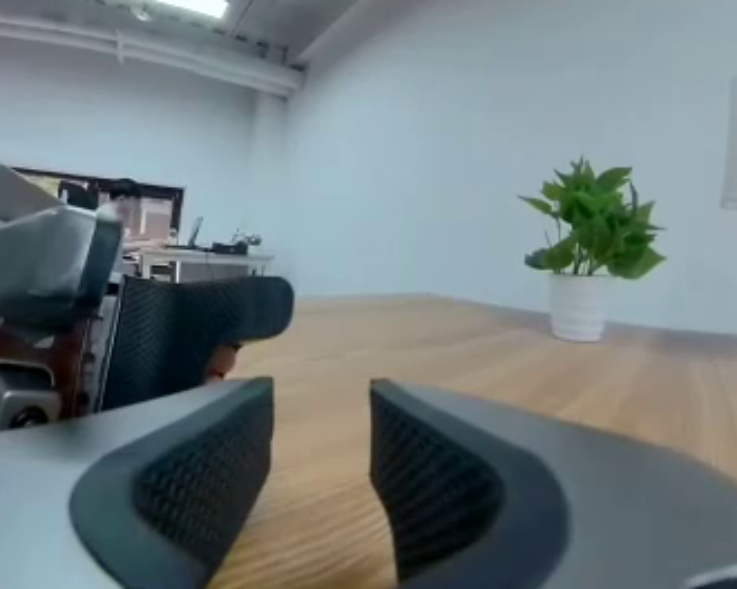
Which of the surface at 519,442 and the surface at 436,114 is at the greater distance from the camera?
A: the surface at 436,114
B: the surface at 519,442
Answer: A
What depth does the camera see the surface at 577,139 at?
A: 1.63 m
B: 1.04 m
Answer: B
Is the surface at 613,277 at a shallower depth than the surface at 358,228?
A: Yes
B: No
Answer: A
